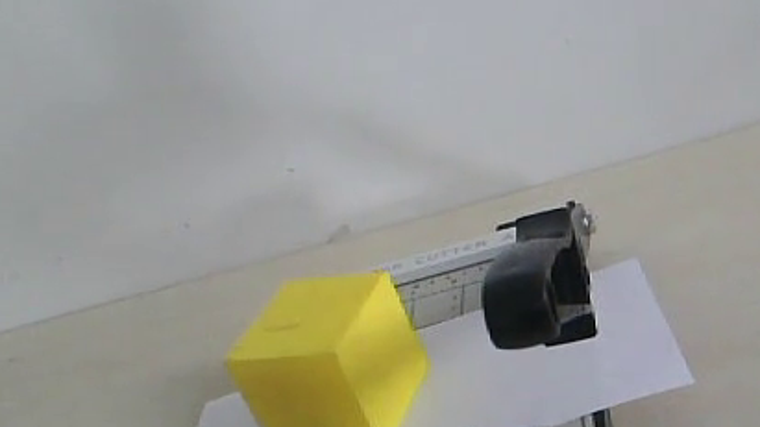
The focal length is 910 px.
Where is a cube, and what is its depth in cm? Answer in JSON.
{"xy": [328, 366], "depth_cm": 39.7}
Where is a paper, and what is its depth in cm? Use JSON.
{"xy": [485, 389], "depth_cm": 43.8}
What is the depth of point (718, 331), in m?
0.480
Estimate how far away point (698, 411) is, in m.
0.434
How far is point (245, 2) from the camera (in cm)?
61.3
